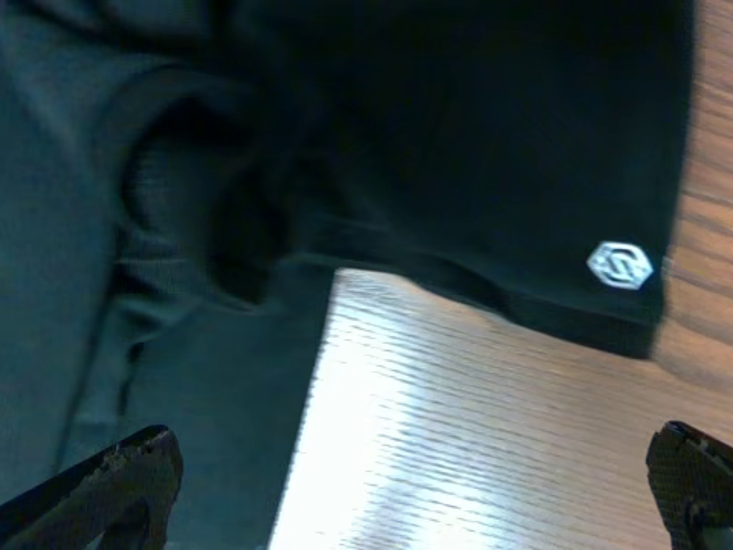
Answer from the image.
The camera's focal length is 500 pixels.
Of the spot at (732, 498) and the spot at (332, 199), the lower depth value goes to the spot at (732, 498).
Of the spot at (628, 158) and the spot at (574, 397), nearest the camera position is the spot at (628, 158).
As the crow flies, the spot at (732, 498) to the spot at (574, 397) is 5.2 inches.
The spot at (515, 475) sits 8.0 inches from the camera.
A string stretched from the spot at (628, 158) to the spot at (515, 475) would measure 5.3 inches.
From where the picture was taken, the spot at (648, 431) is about 7.6 inches away.
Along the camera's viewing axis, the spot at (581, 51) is 6.4 inches out.
